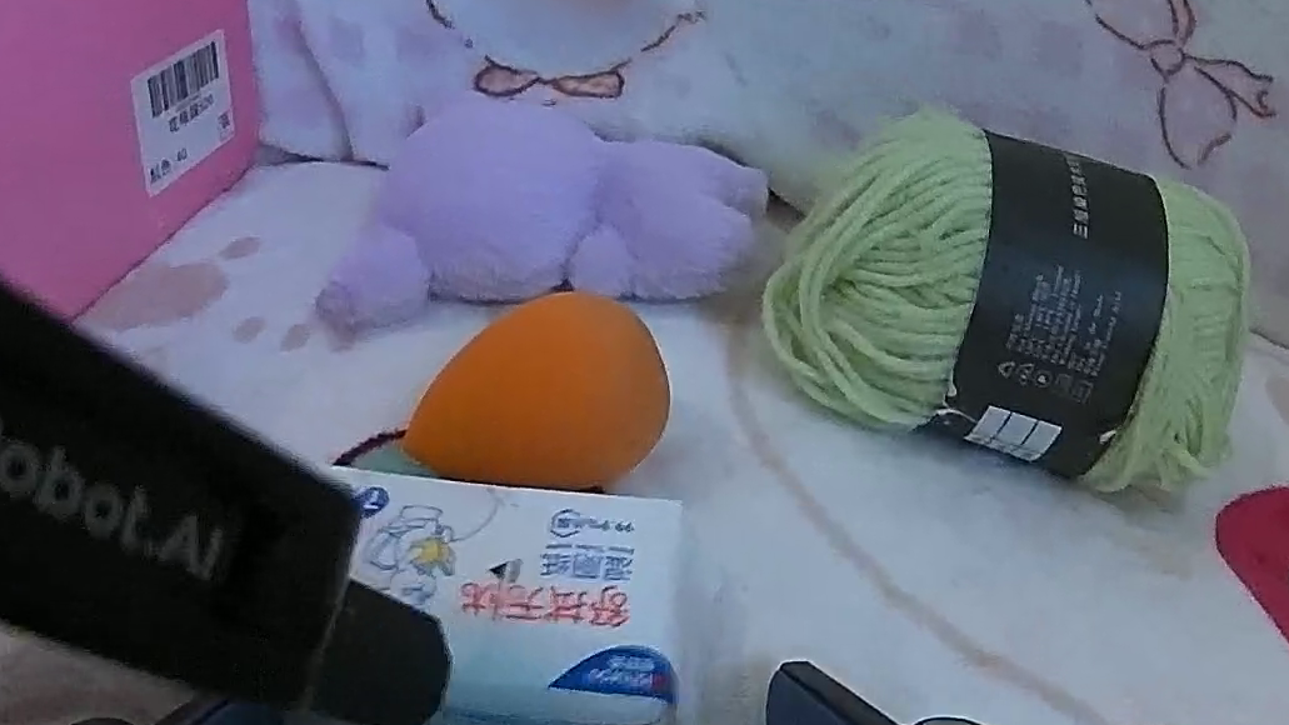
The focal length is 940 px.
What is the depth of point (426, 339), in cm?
23.1
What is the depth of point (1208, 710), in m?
0.14
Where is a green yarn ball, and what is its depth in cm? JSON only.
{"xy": [867, 311], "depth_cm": 18.4}
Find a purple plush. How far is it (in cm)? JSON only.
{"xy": [505, 199], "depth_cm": 22.9}
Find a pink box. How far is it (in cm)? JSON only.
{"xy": [33, 74], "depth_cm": 19.5}
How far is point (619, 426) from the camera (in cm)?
17.7
